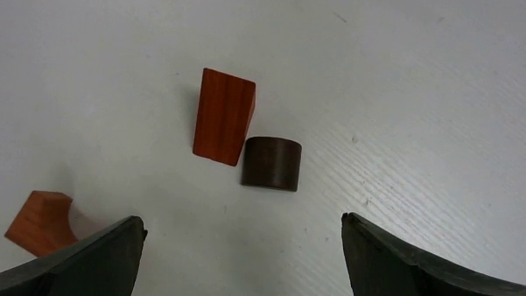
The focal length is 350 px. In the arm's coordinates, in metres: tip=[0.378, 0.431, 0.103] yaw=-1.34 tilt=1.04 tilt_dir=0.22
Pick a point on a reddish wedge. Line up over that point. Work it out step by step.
Reddish wedge: pixel (224, 116)
Going straight down, the gripper lands at: (244, 226)
Gap right in the picture ≈ -0.009 m
Gap up in the picture ≈ 0.061 m
Picture right, in the arm's axes = (cos(yaw), sin(yaw)) = (cos(-1.34), sin(-1.34)) = (0.229, -0.973)
Picture up, in the arm's axes = (-sin(yaw), cos(yaw)) = (0.973, 0.229)
Move = gap right × picture right + gap up × picture up = -0.009 × (0.229, -0.973) + 0.061 × (0.973, 0.229) = (0.057, 0.023) m
Target = tip + move = (0.378, 0.431) + (0.057, 0.023) = (0.435, 0.454) m
Distance to move = √(0.057² + 0.023²) = 0.061 m
Lined up before the move (within 0.02 m)? 0.061 ≥ 0.02, so no
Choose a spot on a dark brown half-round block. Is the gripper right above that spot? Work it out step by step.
Dark brown half-round block: pixel (271, 163)
Going straight down, the gripper lands at: (244, 226)
Gap right in the picture ≈ 0.016 m
Gap up in the picture ≈ 0.035 m
Picture right, in the arm's axes = (cos(yaw), sin(yaw)) = (cos(-1.34), sin(-1.34)) = (0.229, -0.973)
Picture up, in the arm's axes = (-sin(yaw), cos(yaw)) = (0.973, 0.229)
Move = gap right × picture right + gap up × picture up = 0.016 × (0.229, -0.973) + 0.035 × (0.973, 0.229) = (0.038, -0.008) m
Target = tip + move = (0.378, 0.431) + (0.038, -0.008) = (0.416, 0.423) m
Distance to move = √(0.038² + (-0.008)²) = 0.039 m
Lined up (within 0.02 m)? 0.039 ≥ 0.02, so no
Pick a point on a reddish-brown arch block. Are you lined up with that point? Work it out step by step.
Reddish-brown arch block: pixel (40, 222)
Going straight down, the gripper lands at: (244, 226)
Gap right in the picture ≈ -0.110 m
Gap up in the picture ≈ 0.002 m
Picture right, in the arm's axes = (cos(yaw), sin(yaw)) = (cos(-1.34), sin(-1.34)) = (0.229, -0.973)
Picture up, in the arm's axes = (-sin(yaw), cos(yaw)) = (0.973, 0.229)
Move = gap right × picture right + gap up × picture up = -0.110 × (0.229, -0.973) + 0.002 × (0.973, 0.229) = (-0.023, 0.107) m
Target = tip + move = (0.378, 0.431) + (-0.023, 0.107) = (0.355, 0.538) m
Distance to move = √((-0.023)² + 0.107²) = 0.109 m
Lined up (within 0.02 m)? 0.109 ≥ 0.02, so no
